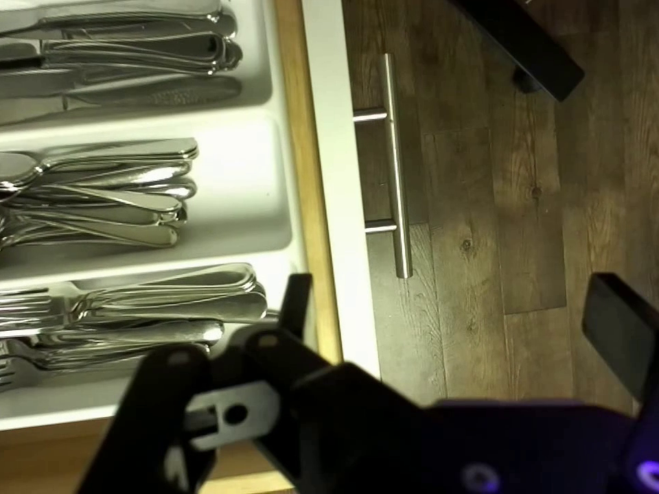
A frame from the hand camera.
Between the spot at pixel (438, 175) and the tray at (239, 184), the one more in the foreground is the tray at (239, 184).
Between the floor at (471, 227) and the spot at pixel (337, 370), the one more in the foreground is the spot at pixel (337, 370).
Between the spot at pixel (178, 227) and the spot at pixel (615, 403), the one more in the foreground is the spot at pixel (178, 227).
